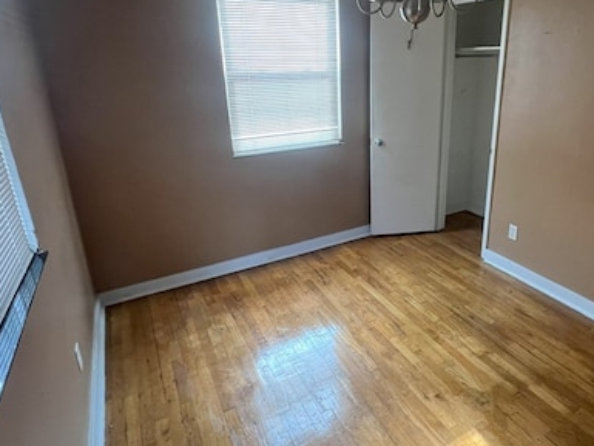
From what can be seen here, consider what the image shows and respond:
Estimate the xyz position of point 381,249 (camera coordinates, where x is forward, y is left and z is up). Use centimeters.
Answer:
(337, -77, -21)

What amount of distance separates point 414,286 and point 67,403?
2.03 meters

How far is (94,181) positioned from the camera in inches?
106

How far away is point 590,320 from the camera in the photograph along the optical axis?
2230 millimetres

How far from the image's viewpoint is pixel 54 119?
2476 mm

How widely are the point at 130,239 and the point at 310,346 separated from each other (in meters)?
1.44

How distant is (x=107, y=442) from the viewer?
1.97 meters

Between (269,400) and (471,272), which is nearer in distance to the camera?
(269,400)

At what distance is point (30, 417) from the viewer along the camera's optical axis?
1275mm

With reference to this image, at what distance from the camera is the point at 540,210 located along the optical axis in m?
2.45

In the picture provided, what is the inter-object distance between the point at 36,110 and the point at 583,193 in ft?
9.95

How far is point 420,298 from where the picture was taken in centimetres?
264

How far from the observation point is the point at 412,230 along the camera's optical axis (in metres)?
3.55

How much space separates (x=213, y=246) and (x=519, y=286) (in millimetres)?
2282

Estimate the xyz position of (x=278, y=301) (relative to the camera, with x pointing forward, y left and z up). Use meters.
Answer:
(2.82, 0.09, -0.52)

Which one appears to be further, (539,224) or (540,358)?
(539,224)

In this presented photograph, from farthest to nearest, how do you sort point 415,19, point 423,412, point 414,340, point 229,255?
1. point 229,255
2. point 414,340
3. point 423,412
4. point 415,19

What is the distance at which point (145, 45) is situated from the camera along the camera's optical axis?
2.50m

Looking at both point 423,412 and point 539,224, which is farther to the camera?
point 539,224

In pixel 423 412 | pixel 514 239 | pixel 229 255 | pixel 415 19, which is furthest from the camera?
pixel 229 255

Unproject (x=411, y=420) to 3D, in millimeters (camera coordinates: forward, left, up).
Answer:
(1819, -544, -891)

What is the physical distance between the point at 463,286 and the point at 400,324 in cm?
66

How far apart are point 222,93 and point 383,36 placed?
1.33 m
